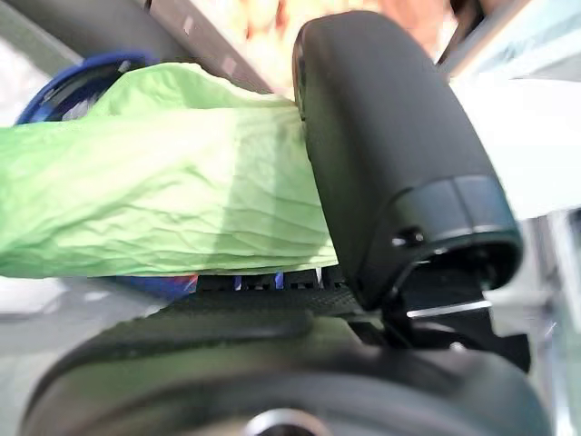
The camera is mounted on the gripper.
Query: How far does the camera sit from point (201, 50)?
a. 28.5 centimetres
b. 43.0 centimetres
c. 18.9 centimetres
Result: b. 43.0 centimetres
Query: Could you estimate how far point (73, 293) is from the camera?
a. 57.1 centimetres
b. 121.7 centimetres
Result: a. 57.1 centimetres
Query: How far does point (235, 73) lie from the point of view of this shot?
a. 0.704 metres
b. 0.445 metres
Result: b. 0.445 metres
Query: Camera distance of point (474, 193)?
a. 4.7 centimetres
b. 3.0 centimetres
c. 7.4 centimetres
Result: a. 4.7 centimetres
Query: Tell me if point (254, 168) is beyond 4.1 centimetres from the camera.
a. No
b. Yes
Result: b. Yes
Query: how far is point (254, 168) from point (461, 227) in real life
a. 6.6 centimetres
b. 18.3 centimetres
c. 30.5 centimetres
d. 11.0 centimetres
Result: a. 6.6 centimetres
